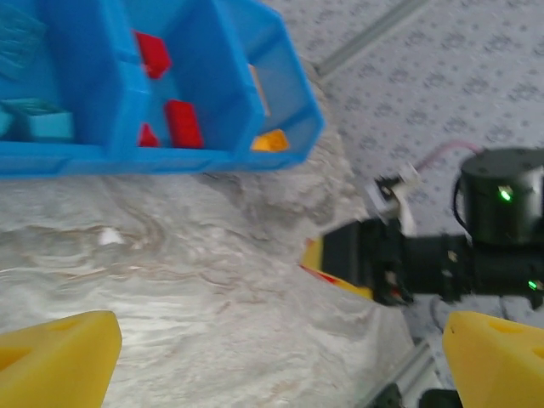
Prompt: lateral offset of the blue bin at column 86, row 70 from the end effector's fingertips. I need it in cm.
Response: Left: 17.3 centimeters.

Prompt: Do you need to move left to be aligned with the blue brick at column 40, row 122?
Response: Yes.

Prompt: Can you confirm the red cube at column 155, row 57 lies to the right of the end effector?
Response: No.

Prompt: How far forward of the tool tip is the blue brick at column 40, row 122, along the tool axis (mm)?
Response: 204 millimeters.

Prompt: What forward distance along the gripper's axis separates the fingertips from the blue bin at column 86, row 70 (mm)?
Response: 246 millimeters.

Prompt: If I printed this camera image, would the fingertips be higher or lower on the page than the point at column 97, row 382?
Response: Higher.

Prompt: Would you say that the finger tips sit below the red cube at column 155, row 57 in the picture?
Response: Yes.

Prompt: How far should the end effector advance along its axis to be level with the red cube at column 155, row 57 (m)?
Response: 0.370 meters.

